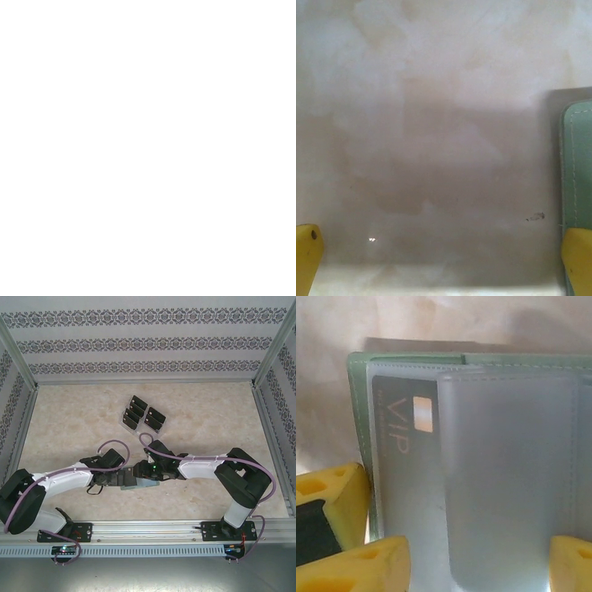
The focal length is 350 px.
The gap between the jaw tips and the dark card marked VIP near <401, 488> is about 48 millimetres.
